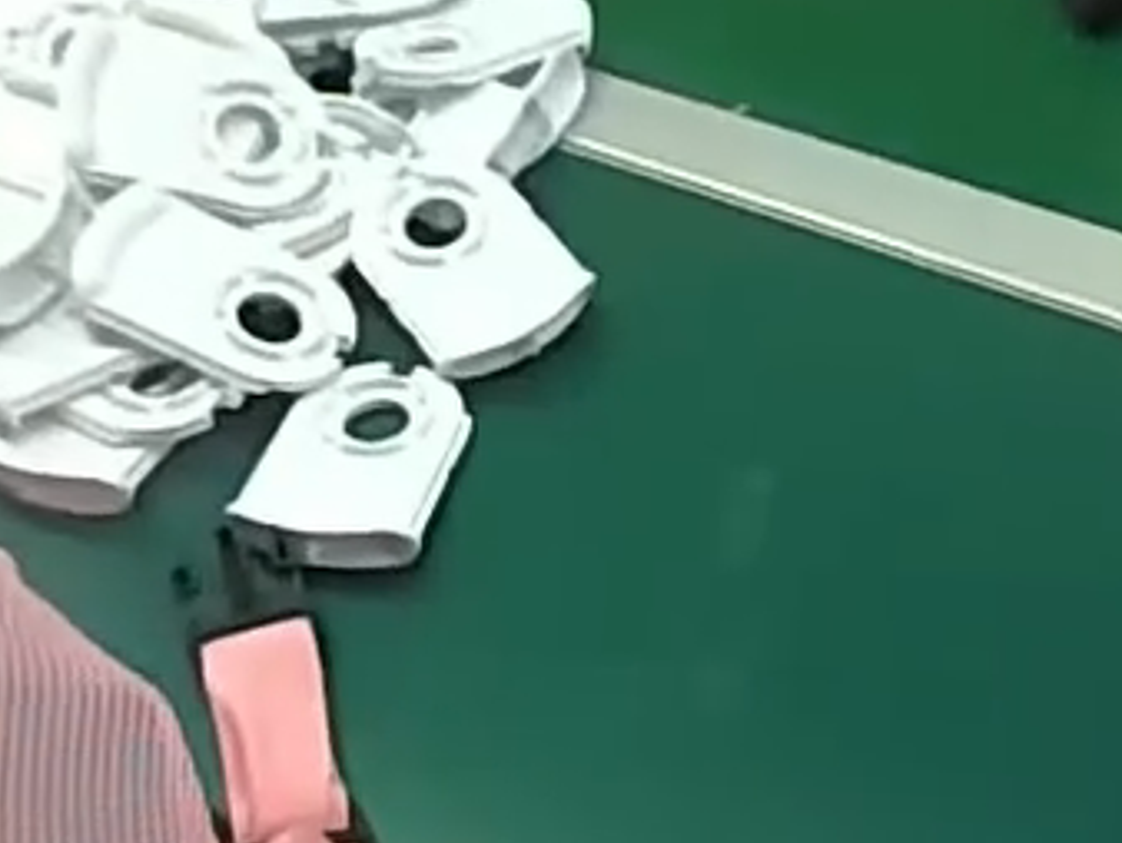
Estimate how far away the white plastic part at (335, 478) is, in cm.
59.7
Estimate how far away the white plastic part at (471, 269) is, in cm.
63.6
